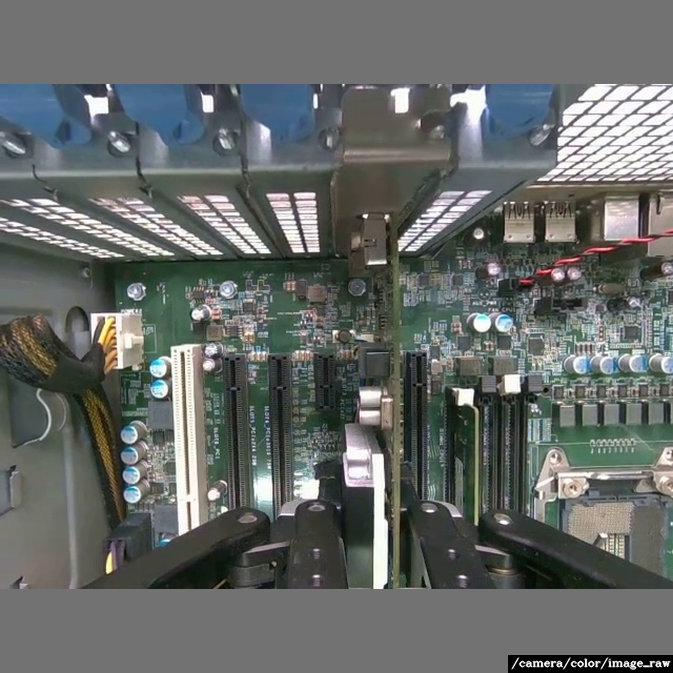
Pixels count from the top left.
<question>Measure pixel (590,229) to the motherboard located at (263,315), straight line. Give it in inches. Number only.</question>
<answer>5.7</answer>
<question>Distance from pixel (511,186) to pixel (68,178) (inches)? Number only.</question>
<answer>3.7</answer>
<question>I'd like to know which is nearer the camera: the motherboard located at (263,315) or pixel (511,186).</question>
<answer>pixel (511,186)</answer>
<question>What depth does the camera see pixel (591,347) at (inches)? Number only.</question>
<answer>7.6</answer>
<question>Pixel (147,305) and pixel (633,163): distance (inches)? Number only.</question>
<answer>7.8</answer>
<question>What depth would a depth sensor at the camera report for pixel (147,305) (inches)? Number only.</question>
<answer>7.5</answer>
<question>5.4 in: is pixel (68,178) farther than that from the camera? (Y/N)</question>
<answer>N</answer>
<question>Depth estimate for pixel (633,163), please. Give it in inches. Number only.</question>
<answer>5.4</answer>
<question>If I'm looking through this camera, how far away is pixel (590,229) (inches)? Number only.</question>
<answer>6.8</answer>
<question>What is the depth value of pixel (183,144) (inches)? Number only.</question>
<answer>3.1</answer>
